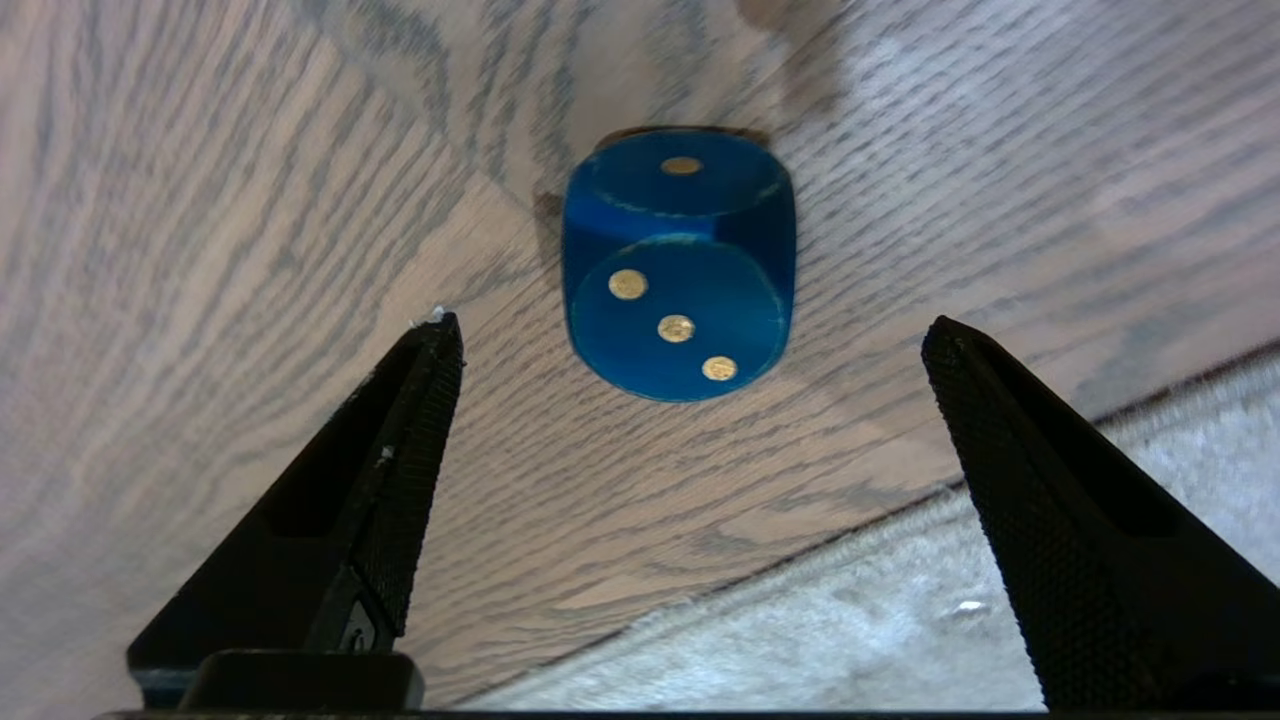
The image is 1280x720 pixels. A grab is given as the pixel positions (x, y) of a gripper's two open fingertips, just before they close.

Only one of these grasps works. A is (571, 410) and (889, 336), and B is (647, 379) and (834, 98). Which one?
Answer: B

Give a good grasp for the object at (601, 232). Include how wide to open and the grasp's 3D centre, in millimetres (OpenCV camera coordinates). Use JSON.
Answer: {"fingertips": [[524, 238], [823, 260]], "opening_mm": 69, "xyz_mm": [8, -26, 151]}

